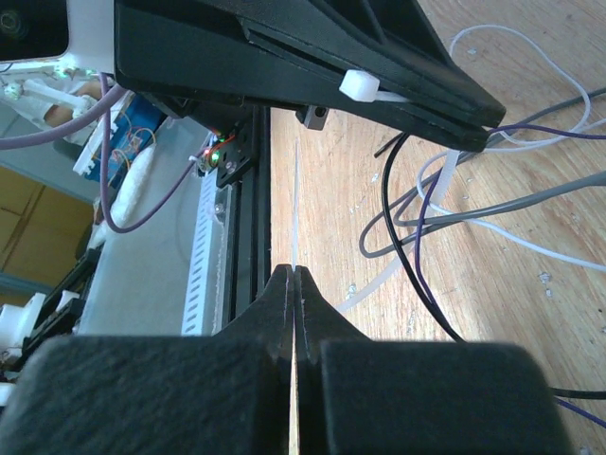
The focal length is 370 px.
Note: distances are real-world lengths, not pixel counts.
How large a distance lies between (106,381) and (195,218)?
18.44 inches

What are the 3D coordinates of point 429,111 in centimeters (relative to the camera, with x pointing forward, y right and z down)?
(10.5, 3.5, -3.4)

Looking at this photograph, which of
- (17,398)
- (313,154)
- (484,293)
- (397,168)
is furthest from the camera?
(313,154)

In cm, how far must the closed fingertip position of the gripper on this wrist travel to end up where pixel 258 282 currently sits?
18.3

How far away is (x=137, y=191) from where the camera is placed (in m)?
0.737

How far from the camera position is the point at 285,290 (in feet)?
0.367

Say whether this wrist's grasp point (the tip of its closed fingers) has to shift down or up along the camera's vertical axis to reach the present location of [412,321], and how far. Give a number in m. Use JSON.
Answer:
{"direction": "down", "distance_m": 0.033}

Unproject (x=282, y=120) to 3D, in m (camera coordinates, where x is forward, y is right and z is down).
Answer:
(0.424, -0.026, -0.124)

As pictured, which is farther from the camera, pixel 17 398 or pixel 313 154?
pixel 313 154

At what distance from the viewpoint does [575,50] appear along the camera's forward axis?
201 mm

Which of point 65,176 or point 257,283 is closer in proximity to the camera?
point 257,283

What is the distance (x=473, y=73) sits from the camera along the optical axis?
0.246 m

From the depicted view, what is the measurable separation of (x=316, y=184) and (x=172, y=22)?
21.5cm

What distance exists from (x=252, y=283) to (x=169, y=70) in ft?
0.760

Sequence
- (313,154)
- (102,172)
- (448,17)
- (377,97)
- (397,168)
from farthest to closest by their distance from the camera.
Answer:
(102,172) → (313,154) → (448,17) → (397,168) → (377,97)

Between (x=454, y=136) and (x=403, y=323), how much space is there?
13.0 centimetres

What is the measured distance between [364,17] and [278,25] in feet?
0.096

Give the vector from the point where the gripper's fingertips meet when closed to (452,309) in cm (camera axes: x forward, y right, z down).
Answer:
(4.3, 8.2, 2.3)

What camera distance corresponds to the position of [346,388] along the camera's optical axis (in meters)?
0.031

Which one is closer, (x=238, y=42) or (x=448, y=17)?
(x=238, y=42)

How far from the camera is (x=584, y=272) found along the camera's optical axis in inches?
6.16

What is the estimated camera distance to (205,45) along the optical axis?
0.120 m

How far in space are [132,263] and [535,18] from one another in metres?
0.593

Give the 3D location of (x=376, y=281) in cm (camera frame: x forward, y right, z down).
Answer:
(23.3, 4.5, 3.2)

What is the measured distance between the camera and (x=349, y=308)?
0.240 metres

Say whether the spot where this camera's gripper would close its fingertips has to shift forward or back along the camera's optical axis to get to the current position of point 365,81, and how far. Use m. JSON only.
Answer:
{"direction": "back", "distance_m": 0.043}

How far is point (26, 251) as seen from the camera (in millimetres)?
3166
